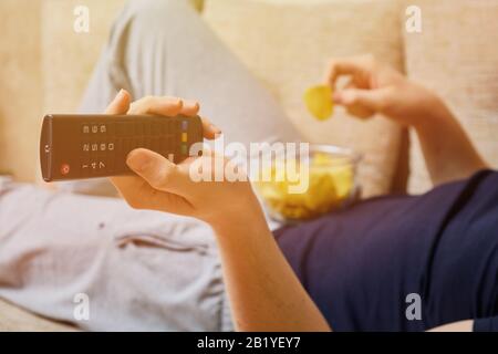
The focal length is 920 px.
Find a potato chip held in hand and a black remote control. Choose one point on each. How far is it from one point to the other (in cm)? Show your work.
Potato chip held in hand: pixel (320, 102), depth ≈ 131.1 cm
Black remote control: pixel (110, 143), depth ≈ 82.7 cm
Offset in the image plane ≈ 24.0 cm
Depth offset = 131.1 − 82.7 = 48.4 cm
Distance = √(offset in the image plane² + depth offset²) = √(24.0² + 48.4²) = 54.0 cm
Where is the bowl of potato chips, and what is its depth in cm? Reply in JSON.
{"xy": [320, 185], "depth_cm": 117.2}
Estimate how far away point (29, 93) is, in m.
1.080
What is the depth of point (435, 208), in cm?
110.0
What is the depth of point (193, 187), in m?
0.855
